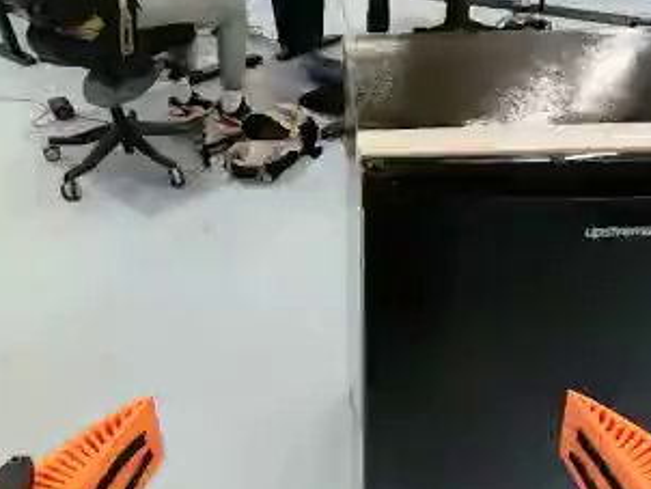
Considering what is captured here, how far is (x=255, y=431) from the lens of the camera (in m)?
1.12

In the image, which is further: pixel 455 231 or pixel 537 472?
pixel 537 472

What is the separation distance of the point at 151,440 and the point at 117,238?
68.00 inches

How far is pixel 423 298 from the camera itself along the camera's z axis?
19.18 inches

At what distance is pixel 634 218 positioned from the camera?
435 millimetres

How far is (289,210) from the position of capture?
6.156ft

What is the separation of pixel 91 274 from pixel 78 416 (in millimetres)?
560

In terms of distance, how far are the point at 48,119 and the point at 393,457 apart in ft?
8.68

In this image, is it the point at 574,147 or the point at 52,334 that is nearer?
the point at 574,147

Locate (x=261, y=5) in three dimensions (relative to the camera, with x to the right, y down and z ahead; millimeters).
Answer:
(-510, -1947, 4481)

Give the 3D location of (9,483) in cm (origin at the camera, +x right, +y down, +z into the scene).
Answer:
(-8.1, 6.1, 13.1)

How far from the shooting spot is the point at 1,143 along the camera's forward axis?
2473 millimetres

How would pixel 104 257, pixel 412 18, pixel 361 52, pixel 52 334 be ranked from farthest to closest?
pixel 412 18
pixel 104 257
pixel 52 334
pixel 361 52

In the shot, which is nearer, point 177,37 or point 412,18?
point 177,37

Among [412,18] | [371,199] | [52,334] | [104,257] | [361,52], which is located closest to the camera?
[371,199]

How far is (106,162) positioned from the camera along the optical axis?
2.26m

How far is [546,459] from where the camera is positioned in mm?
649

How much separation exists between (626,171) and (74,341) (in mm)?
1373

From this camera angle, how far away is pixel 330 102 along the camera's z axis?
267.6 cm

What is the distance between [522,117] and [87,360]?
1.23 metres

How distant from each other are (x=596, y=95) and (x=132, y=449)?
54.8 cm

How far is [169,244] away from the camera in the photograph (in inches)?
68.35

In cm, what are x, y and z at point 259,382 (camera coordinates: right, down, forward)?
(-15.9, 33.7, 123.3)
